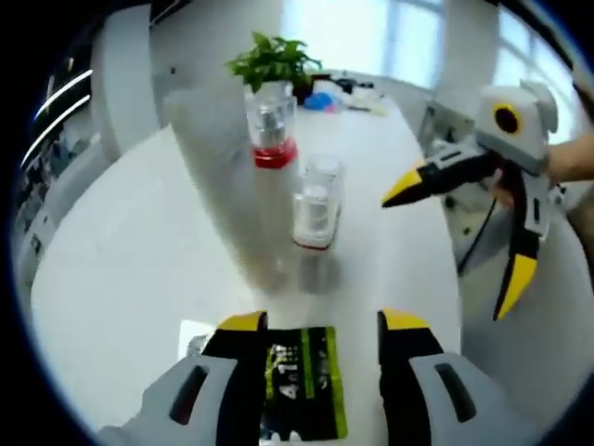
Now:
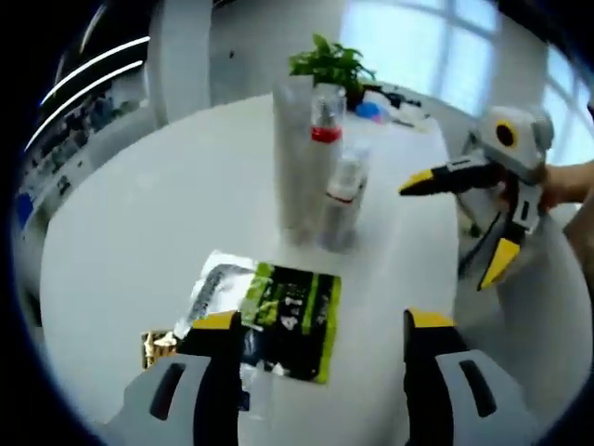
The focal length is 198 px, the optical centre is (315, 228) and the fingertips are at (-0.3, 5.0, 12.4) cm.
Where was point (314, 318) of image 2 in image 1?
[315, 379]
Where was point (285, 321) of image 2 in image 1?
[285, 390]
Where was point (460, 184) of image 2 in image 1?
[452, 181]
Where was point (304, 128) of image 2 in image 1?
[244, 154]
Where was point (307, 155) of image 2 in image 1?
[257, 189]
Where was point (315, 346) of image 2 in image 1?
[325, 407]
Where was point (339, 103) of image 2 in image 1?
[287, 106]
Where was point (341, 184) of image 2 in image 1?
[310, 228]
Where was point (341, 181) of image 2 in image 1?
[310, 225]
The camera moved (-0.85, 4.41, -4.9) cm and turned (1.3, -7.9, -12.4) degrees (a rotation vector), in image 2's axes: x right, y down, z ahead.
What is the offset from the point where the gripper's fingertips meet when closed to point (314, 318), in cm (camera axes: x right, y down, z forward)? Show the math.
In image 1: (315, 379)
Lens distortion: too large to triangulate
Estimated depth ≈ 17.9 cm
Right of the camera ≈ -0.2 cm
Down from the camera ≈ 8.7 cm
Offset = (right, down, depth) − fingertips = (-0.2, 8.7, 17.9) − (-0.3, 5.0, 12.4) = (0.1, 3.7, 5.5) cm
Is that point where the fingertips would close? no
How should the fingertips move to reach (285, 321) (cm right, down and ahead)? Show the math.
In image 1: (285, 390)
Lens distortion: too large to triangulate
Estimated depth ≈ 17.4 cm
Right of the camera ≈ -2.9 cm
Down from the camera ≈ 8.9 cm
Offset = (right, down, depth) − fingertips = (-2.9, 8.9, 17.4) − (-0.3, 5.0, 12.4) = (-2.6, 3.9, 5.0) cm
Is that point where the fingertips would close? no
